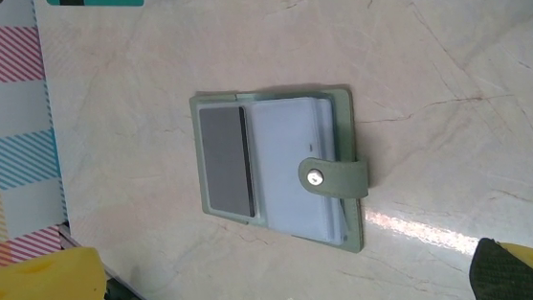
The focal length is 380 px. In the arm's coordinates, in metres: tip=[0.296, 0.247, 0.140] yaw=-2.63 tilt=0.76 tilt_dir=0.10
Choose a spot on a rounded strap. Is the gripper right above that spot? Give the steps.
Rounded strap: pixel (335, 177)
Going straight down, the gripper lands at: (456, 156)
Gap right in the picture ≈ -0.055 m
Gap up in the picture ≈ -0.016 m
Picture right, in the arm's axes = (cos(yaw), sin(yaw)) = (cos(-2.63), sin(-2.63)) = (-0.872, -0.490)
Picture up, in the arm's axes = (-sin(yaw), cos(yaw)) = (0.490, -0.872)
Move = gap right · picture right + gap up · picture up = -0.055 · (-0.872, -0.490) + (-0.016) · (0.490, -0.872) = (0.040, 0.041) m
Target = tip + move = (0.296, 0.247) + (0.040, 0.041) = (0.336, 0.288) m
Length of the move = √(0.040² + 0.041²) = 0.057 m
Lined up (within 0.02 m)? 0.057 ≥ 0.02, so no
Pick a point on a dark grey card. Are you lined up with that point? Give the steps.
Dark grey card: pixel (223, 161)
Going straight down, the gripper lands at: (456, 156)
Gap right in the picture ≈ -0.175 m
Gap up in the picture ≈ -0.032 m
Picture right, in the arm's axes = (cos(yaw), sin(yaw)) = (cos(-2.63), sin(-2.63)) = (-0.872, -0.490)
Picture up, in the arm's axes = (-sin(yaw), cos(yaw)) = (0.490, -0.872)
Move = gap right · picture right + gap up · picture up = -0.175 · (-0.872, -0.490) + (-0.032) · (0.490, -0.872) = (0.137, 0.114) m
Target = tip + move = (0.296, 0.247) + (0.137, 0.114) = (0.433, 0.361) m
Length of the move = √(0.137² + 0.114²) = 0.178 m
Lined up (within 0.02 m)? 0.178 ≥ 0.02, so no
